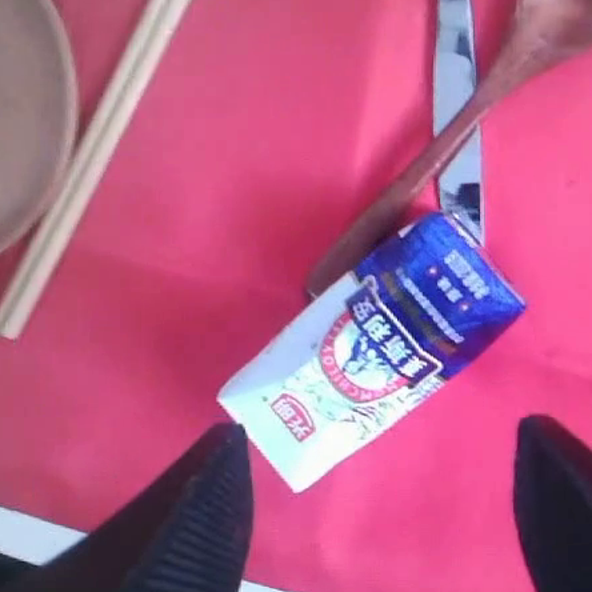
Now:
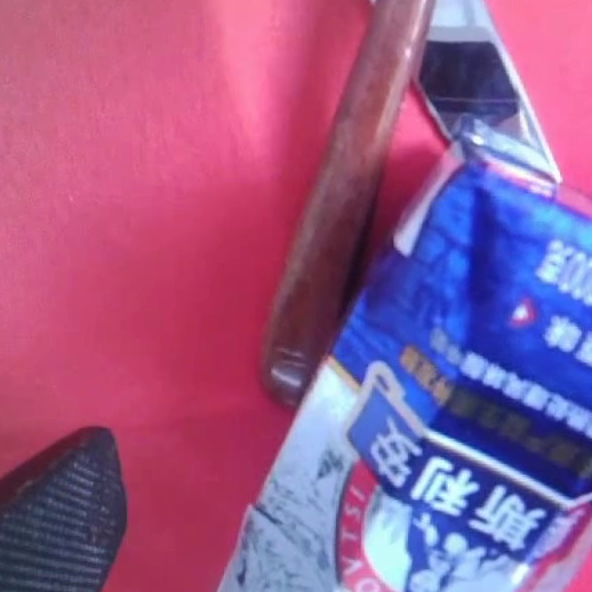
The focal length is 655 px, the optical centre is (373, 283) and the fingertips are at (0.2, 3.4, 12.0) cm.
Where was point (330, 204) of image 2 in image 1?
[377, 213]
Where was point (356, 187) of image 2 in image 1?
[393, 210]
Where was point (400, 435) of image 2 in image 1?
[369, 303]
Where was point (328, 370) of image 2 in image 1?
[348, 275]
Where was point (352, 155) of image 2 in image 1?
[396, 197]
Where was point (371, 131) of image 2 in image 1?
[409, 190]
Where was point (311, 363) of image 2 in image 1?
[339, 273]
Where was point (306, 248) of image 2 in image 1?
[357, 228]
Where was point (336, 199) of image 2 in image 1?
[381, 212]
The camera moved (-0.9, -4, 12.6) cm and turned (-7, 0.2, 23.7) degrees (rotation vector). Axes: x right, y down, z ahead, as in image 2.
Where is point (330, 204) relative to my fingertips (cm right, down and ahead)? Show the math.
In image 1: (377, 213)
Lens distortion: small
Corrected for the turn = (377, 213) rotated by (7, -0.2, -23.7) degrees = (329, 138)
Parallax in y = 138 − 204 = -66 px
Pixels from centre = 138 − 283 = -145 px
Depth = (focal length × move down − pixels from centre × move ahead) ÷ parallax = (655 × (-4) − (-145) × 12.6) ÷ (-66) = (-2620 − (-1827)) ÷ (-66) = -793 ÷ (-66) = 12.0 cm
Right of the camera = (x − centre x) × depth ÷ focal length = (330 − 373) × 12.0 ÷ 655 = -0.8 cm
Down from the camera = (y − centre y) × depth ÷ focal length = (204 − 283) × 12.0 ÷ 655 = -1.4 cm
From the fingertips = (right, down, depth) − fingertips = (-0.8, -1.4, 12.0) − (0.2, 3.4, 12.0) = (-1.0, -4.8, 0.0) cm
Between the fingers? no
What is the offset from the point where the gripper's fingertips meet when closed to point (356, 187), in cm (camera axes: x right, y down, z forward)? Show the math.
In image 1: (393, 210)
Lens distortion: small
Corrected for the turn = (393, 210) rotated by (7, -0.2, -23.7) degrees = (343, 128)
Parallax in y = 128 − 187 = -59 px
Pixels from centre = 128 − 283 = -155 px
Depth = (focal length × move down − pixels from centre × move ahead) ÷ parallax = (655 × (-4) − (-155) × 12.6) ÷ (-59) = (-2620 − (-1953)) ÷ (-59) = -667 ÷ (-59) = 11.3 cm
Right of the camera = (x − centre x) × depth ÷ focal length = (356 − 373) × 11.3 ÷ 655 = -0.3 cm
Down from the camera = (y − centre y) × depth ÷ focal length = (187 − 283) × 11.3 ÷ 655 = -1.7 cm
From the fingertips = (right, down, depth) − fingertips = (-0.3, -1.7, 11.3) − (0.2, 3.4, 12.0) = (-0.5, -5.1, -0.7) cm
Between the fingers? no
